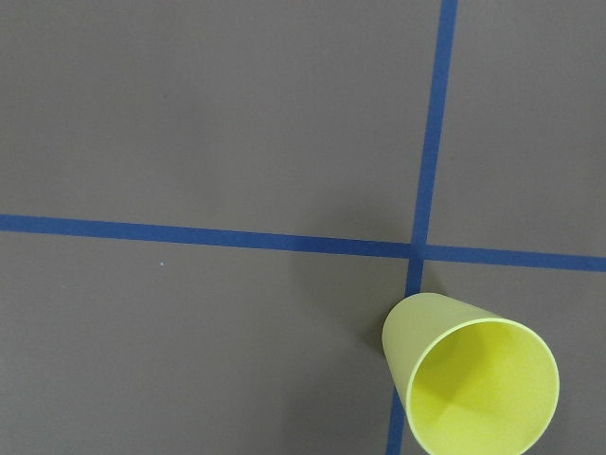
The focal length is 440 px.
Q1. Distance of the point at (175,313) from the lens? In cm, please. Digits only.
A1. 27

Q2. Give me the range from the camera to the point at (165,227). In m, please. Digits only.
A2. 0.27

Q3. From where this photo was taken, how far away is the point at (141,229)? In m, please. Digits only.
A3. 0.27

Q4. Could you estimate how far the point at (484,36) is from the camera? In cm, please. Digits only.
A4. 27

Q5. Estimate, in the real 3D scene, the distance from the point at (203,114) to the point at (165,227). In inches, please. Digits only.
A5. 3

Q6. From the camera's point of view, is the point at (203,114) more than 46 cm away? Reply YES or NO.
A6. NO.

